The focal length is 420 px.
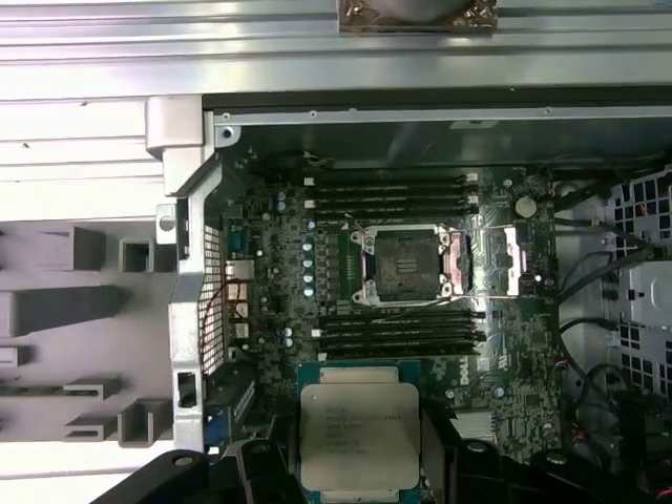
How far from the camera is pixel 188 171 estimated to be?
0.788 feet

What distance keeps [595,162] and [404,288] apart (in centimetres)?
21.6

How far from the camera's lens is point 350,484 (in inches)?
5.90

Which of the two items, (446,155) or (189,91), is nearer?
(446,155)

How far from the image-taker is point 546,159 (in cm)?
37.6

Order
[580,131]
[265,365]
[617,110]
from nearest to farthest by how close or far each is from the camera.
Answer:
[617,110], [580,131], [265,365]

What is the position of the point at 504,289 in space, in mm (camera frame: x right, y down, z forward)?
(161, 29, 392)

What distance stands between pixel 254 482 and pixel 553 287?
37.6 centimetres

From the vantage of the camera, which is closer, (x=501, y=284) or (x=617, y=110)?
(x=617, y=110)

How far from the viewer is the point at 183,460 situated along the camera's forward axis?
0.338ft

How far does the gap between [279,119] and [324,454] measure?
178 millimetres

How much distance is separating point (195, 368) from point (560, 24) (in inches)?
18.57

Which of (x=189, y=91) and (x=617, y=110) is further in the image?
(x=189, y=91)

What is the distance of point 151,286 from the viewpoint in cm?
39.7

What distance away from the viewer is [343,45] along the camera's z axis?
0.415 m

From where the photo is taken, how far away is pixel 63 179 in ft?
1.327

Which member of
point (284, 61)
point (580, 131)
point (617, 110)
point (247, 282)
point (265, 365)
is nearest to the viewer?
point (617, 110)

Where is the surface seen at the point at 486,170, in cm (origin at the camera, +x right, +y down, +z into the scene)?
(14.5, -8.3, 39.5)

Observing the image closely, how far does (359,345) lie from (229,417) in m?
0.147

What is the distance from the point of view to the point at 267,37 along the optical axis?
413 millimetres

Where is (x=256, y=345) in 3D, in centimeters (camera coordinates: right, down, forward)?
(-7.2, 8.1, 38.5)

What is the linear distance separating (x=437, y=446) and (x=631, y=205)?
37.0 centimetres

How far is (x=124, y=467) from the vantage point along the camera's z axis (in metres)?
0.393
